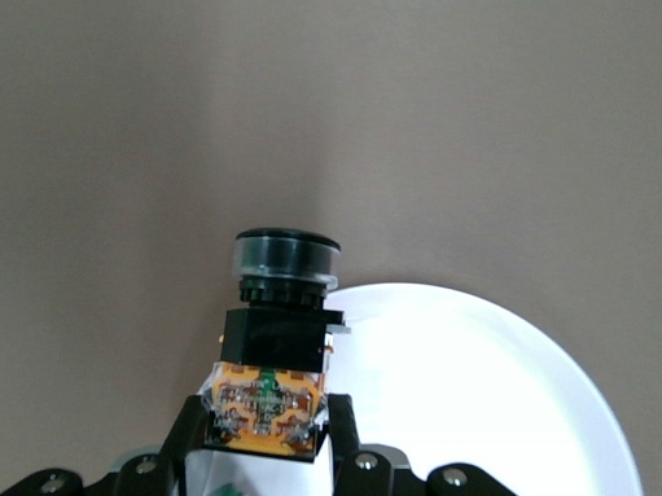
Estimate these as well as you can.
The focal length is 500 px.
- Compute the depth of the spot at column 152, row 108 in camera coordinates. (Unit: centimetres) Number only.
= 22.2
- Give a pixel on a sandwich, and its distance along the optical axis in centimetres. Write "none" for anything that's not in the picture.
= none
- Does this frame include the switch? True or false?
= True.
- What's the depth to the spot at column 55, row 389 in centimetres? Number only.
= 20.9
